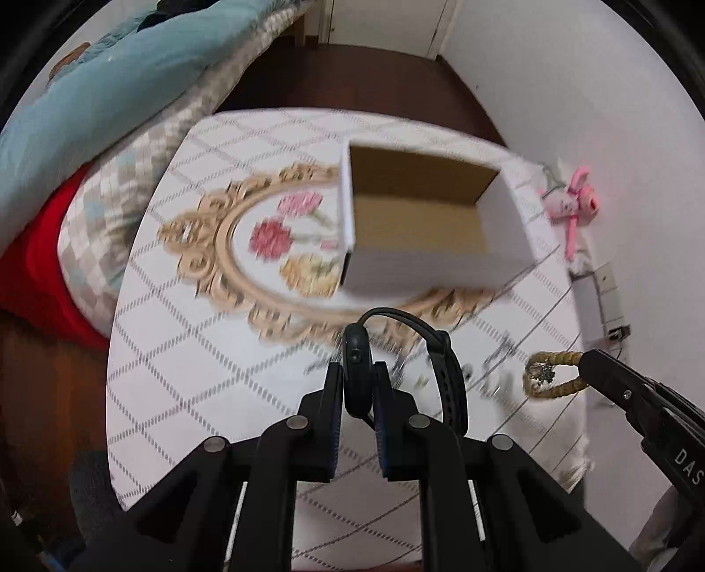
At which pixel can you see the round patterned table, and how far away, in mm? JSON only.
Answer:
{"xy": [185, 352], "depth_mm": 202}

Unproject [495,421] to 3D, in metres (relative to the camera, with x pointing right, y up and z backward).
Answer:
(0.138, -0.121, -0.221)

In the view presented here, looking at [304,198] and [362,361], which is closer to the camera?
[362,361]

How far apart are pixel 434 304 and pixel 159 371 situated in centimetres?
26.7

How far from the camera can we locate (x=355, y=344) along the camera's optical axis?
11.6cm

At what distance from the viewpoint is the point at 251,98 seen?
0.957 meters

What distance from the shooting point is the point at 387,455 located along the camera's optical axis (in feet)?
0.226

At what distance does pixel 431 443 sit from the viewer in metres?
0.068

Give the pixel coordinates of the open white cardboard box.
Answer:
(434, 247)

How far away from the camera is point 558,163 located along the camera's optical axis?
0.662 meters

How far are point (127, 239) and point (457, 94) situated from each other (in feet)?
6.013

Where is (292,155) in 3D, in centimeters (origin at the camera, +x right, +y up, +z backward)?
(-7.6, 17.7, -29.1)

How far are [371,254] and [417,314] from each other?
88 mm

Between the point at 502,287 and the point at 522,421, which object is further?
the point at 502,287

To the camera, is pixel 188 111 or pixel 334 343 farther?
pixel 188 111

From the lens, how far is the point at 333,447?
0.072 metres

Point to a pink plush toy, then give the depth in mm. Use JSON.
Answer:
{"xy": [573, 207], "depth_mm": 591}

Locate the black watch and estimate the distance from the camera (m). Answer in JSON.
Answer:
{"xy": [357, 365], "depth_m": 0.105}

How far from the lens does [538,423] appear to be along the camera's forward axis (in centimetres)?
22.5

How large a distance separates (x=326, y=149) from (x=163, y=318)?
269mm

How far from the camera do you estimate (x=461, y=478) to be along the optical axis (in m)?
0.054
